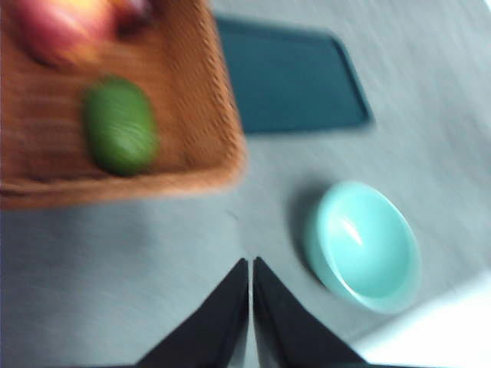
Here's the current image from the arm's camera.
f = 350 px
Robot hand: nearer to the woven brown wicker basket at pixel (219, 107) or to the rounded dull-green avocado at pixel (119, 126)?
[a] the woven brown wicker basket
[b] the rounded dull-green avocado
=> b
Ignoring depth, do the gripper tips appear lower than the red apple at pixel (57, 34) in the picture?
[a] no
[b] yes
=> b
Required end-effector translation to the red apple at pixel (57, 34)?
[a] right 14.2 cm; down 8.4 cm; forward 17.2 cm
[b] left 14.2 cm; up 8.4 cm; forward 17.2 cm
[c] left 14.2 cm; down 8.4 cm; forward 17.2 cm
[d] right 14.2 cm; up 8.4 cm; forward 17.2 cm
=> b
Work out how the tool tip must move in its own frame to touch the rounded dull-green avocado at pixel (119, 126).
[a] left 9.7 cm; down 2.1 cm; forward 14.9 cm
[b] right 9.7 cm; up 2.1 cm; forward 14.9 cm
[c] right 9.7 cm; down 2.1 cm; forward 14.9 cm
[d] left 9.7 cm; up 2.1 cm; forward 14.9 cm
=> d
